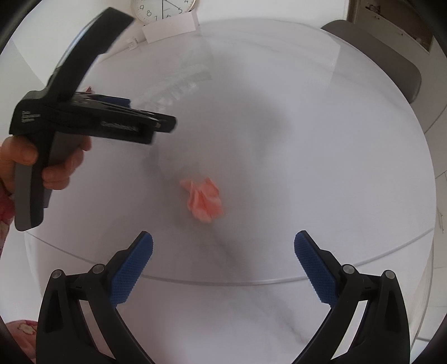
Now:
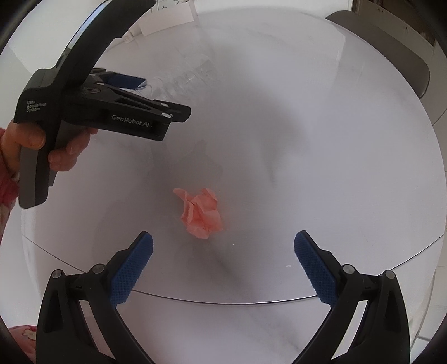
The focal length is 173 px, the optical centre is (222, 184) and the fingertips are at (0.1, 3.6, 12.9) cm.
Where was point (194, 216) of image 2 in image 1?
[199, 202]
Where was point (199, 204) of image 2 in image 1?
[203, 191]
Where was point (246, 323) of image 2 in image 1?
[244, 304]
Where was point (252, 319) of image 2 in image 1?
[250, 300]
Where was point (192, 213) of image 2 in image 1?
[197, 199]
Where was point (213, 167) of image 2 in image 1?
[214, 161]
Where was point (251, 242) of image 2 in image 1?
[249, 225]
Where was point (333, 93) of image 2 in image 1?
[326, 97]
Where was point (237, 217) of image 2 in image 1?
[236, 204]
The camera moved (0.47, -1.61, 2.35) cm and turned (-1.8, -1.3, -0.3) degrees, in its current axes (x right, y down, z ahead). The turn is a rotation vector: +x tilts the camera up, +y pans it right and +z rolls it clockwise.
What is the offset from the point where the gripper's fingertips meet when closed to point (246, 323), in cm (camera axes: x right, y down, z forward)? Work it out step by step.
Same point in image 1: (244, 304)
Lens distortion: too large to triangulate
Estimated depth: about 12.6 cm
Right of the camera: about 2.3 cm
Down from the camera: about 13.4 cm
Offset = (right, down, depth) - fingertips = (2.3, 13.4, 12.6) - (0.1, 3.6, 12.9) = (2.2, 9.8, -0.3) cm
Would closing now pinch that exact spot? no
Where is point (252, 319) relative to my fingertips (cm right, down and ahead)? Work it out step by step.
Same point in image 1: (250, 300)
Lens distortion: too large to triangulate
Estimated depth: about 12.7 cm
Right of the camera: about 2.8 cm
Down from the camera: about 13.0 cm
Offset = (right, down, depth) - fingertips = (2.8, 13.0, 12.7) - (0.1, 3.6, 12.9) = (2.7, 9.4, -0.2) cm
Would closing now pinch that exact spot? no
